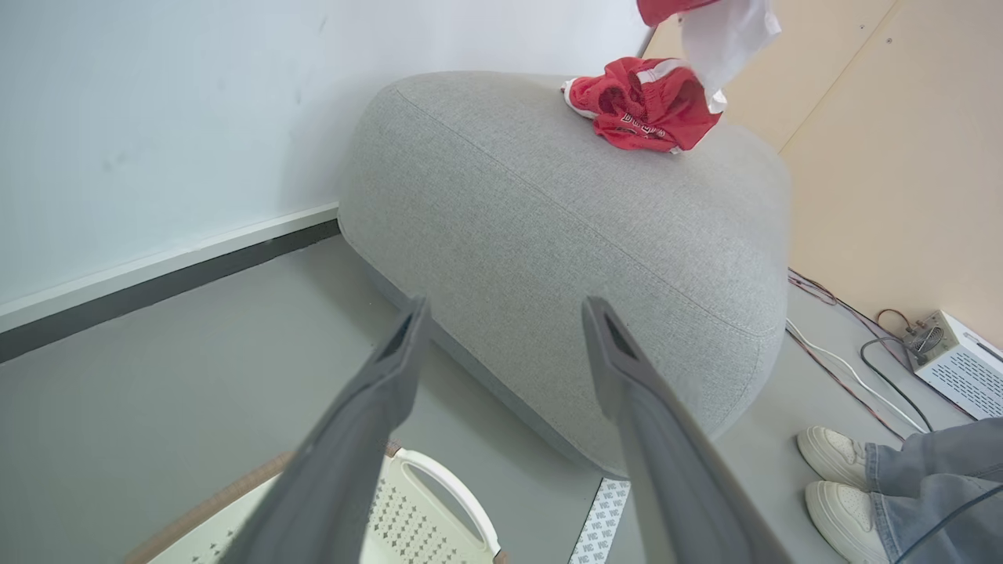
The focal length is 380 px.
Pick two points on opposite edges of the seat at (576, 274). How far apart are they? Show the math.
Actual size ≈ 54.8 cm
Edges: (340, 207), (784, 333)
Size in the image = √((784 - 340)² + (333 - 207)²) = 462 px
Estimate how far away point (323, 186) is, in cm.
60.6
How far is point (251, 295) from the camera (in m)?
0.548
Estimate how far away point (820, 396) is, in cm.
85.3
